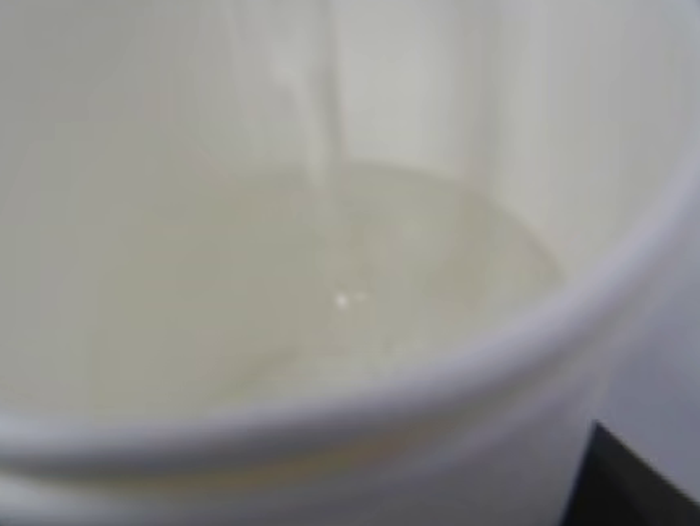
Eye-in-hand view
How far from the surface at (666, 432) is the surface at (683, 445)?
0.4 cm
What's the distance from my viewpoint to the surface at (681, 416)?
17.5 cm
What's the camera depth reading for the surface at (666, 432)?
17.3 cm
Work out how far the surface at (683, 445) is from the camera's viewpoint.
17.1 cm
